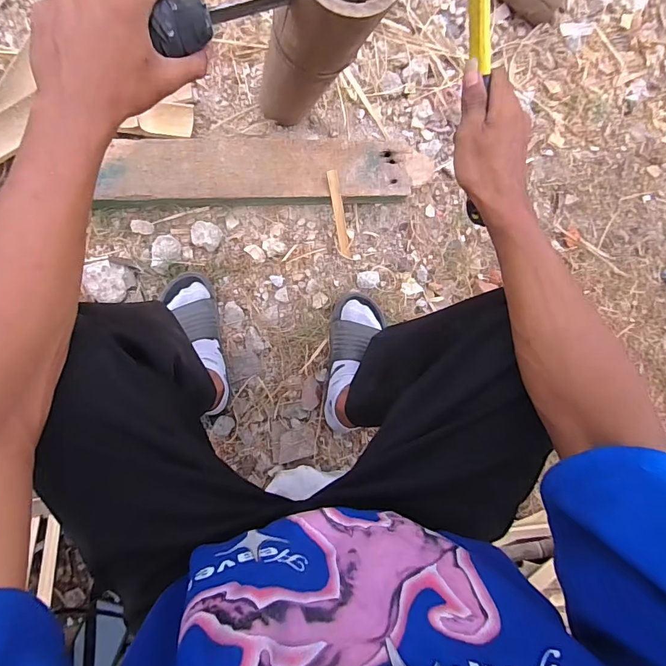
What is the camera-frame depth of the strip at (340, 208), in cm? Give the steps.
Opposite edges: (331, 170), (346, 257)
True span across the line of sight ≈ 16.7 cm
Apparent span = √((346 − 331)² + (257 − 170)²) = 88 px
Focal length ≈ 430 px
Depth = focal length × true span / apparent span = 430 × 16.7 / 88 = 81.6 cm
